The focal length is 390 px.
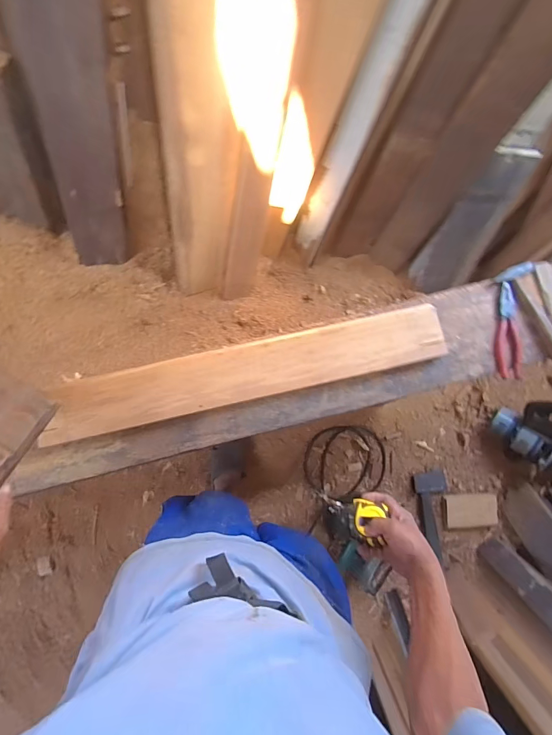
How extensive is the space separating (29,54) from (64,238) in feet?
1.351

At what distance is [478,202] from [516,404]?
71.7 centimetres

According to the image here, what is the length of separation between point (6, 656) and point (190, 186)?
4.931 feet

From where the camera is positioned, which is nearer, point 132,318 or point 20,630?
point 132,318

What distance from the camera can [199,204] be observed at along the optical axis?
2.923ft

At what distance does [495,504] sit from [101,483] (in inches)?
51.55

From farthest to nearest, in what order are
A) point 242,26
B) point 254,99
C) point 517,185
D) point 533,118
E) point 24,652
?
point 24,652 → point 517,185 → point 533,118 → point 254,99 → point 242,26

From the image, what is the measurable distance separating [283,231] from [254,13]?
485mm

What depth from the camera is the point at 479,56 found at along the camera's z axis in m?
0.709

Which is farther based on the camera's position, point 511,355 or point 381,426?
point 381,426

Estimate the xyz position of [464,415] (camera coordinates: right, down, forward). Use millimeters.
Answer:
(641, 164, 1312)

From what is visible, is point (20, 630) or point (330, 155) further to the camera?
point (20, 630)

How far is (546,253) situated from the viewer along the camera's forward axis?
1038mm

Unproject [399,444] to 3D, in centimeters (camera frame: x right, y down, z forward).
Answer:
(42.3, 26.3, 132.1)

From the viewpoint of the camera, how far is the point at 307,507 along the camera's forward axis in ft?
4.261

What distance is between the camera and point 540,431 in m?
1.162

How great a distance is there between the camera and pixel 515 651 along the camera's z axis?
1.034 metres

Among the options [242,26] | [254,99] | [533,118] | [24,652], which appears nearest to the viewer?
[242,26]

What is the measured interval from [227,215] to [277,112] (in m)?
0.254

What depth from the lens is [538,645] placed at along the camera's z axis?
1021mm

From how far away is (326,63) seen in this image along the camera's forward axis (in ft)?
2.288

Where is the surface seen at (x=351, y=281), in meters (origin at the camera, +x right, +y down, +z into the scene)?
(0.246, -0.282, 1.258)

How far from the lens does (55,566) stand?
4.036ft
